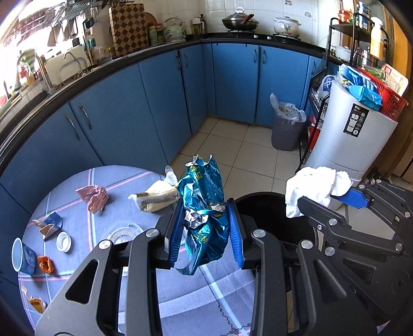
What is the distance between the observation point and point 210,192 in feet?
0.344

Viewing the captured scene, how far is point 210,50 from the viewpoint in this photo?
101.3 centimetres

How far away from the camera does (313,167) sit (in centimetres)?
67.7

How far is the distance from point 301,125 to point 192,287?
1141 mm

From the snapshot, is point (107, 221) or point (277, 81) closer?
point (107, 221)

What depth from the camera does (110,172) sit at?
0.987 ft

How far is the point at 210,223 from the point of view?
0.096m

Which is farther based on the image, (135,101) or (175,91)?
(175,91)

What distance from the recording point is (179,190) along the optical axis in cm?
11.0

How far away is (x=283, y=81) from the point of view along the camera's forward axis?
97.7cm

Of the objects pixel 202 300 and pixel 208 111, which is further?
pixel 208 111

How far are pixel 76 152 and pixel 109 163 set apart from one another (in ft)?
0.609

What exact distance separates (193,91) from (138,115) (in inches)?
23.17

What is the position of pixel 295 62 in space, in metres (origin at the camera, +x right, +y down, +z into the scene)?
(0.643, -0.745, 0.826)

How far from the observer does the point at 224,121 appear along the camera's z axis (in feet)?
4.864

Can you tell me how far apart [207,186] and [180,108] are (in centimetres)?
103.1

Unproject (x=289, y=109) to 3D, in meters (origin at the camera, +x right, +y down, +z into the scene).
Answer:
(0.612, -0.412, 1.002)
